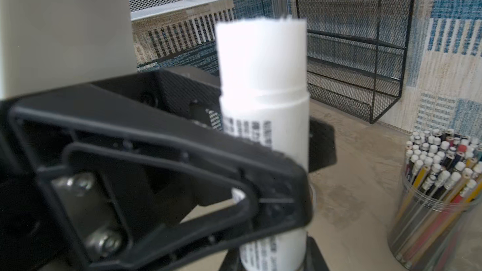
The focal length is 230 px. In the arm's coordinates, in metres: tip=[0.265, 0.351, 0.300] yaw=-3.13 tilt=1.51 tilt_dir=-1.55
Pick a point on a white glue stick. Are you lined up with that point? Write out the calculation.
White glue stick: pixel (260, 46)
Going straight down, the gripper lands at: (269, 253)
Offset right in the picture ≈ 0.010 m (as if seen from straight overhead; perspective puts the point's pixel left of the landing spot)
Offset up in the picture ≈ -0.002 m
Picture right, in the arm's axes = (cos(yaw), sin(yaw)) = (cos(-3.13), sin(-3.13)) = (-1.000, -0.012)
Picture up, in the arm's axes = (-sin(yaw), cos(yaw)) = (0.012, -1.000)
Move = offset right × picture right + offset up × picture up = 0.010 × (-1.000, -0.012) + (-0.002) × (0.012, -1.000) = (-0.010, 0.002) m
Target = tip + move = (0.265, 0.351) + (-0.010, 0.002) = (0.255, 0.353) m
Length of the move = √((-0.010)² + 0.002²) = 0.010 m
Lined up (within 0.02 m)? 0.010 < 0.02, so yes
